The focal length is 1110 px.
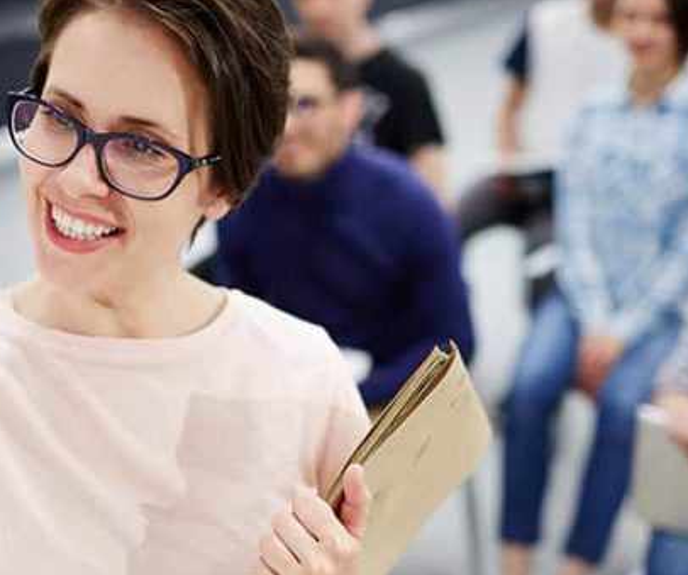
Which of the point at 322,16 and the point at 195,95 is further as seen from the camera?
the point at 322,16

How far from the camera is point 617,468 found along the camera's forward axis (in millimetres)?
2334

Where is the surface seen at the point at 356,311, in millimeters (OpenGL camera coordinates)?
(24, -45, -2104)

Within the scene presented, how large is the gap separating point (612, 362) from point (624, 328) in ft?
0.27

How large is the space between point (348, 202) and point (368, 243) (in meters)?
0.08

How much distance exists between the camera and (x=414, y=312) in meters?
2.07

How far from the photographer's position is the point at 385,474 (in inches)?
32.7

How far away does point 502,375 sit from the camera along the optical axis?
309 centimetres

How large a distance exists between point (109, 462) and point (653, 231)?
1.93m

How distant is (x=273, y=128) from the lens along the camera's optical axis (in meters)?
0.90

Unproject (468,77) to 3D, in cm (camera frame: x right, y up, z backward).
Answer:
(72, 121, -648)

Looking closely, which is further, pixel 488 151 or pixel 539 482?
pixel 488 151

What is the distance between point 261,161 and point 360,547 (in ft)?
1.06

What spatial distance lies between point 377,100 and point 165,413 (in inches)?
82.8

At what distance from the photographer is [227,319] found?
3.09 feet

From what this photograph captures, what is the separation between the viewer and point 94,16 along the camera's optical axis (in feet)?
2.61

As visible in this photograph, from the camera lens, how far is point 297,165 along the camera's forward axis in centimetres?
201

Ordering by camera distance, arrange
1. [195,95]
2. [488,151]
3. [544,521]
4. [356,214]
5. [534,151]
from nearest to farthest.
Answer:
[195,95] < [356,214] < [544,521] < [534,151] < [488,151]

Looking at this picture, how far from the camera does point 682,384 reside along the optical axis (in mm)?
1905

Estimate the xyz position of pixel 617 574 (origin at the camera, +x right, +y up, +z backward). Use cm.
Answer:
(64, -67, -258)

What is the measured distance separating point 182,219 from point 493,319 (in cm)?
287

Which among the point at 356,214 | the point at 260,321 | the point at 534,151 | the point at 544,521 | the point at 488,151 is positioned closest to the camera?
the point at 260,321

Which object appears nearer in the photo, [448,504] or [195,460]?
[195,460]
